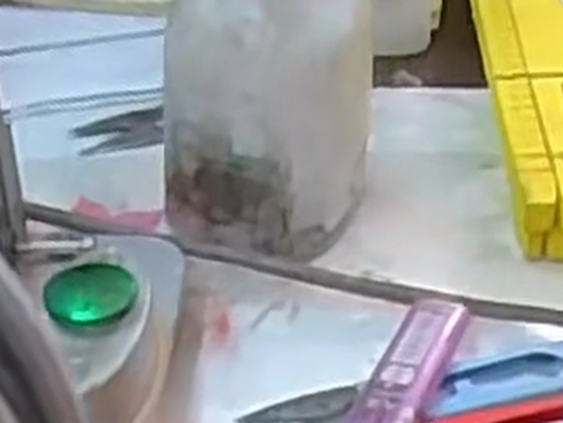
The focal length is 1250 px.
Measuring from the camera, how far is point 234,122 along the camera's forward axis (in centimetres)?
38.0

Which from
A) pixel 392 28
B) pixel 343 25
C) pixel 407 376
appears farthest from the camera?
pixel 392 28

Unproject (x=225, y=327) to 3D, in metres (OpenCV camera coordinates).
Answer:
(-0.017, 0.035, 0.375)

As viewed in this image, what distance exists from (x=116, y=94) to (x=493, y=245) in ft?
0.54

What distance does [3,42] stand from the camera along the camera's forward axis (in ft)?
1.71

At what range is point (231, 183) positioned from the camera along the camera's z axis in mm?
395

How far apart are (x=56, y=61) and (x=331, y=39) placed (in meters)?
0.17

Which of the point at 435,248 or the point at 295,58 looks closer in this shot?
the point at 295,58

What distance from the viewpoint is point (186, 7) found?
378 mm

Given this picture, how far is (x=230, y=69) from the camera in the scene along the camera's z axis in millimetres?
368

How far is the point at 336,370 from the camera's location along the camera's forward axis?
37.1 cm

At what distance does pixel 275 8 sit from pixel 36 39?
0.19 metres

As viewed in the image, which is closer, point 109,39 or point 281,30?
point 281,30

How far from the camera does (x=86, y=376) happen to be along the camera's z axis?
30.0cm

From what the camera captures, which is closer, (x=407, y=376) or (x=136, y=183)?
(x=407, y=376)

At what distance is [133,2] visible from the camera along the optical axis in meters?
0.55

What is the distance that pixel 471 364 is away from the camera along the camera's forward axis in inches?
14.27

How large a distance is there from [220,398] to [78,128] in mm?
152

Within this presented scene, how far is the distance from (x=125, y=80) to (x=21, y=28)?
62 mm

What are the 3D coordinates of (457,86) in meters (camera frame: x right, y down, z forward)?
(0.071, -0.050, 0.499)

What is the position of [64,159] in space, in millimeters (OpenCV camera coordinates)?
(-79, -19, 458)

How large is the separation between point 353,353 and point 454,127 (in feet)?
0.45

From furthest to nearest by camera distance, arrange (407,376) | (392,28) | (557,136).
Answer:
(392,28)
(557,136)
(407,376)
